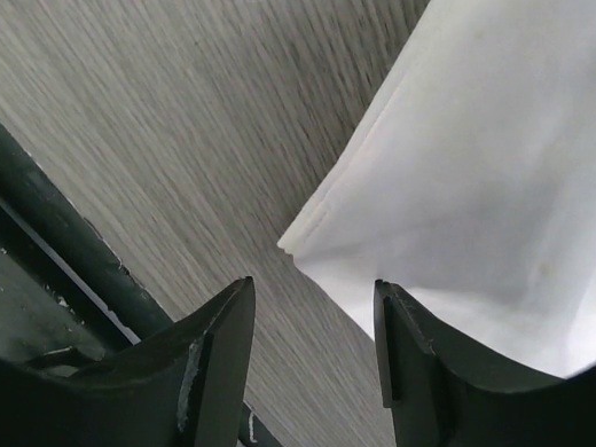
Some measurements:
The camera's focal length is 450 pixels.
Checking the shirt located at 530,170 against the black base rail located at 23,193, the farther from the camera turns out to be the black base rail.
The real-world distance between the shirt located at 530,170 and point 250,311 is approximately 92 millimetres.
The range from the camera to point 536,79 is 108 millimetres.
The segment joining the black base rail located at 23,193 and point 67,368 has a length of 86 millimetres.
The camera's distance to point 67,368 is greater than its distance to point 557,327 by 52 millimetres.
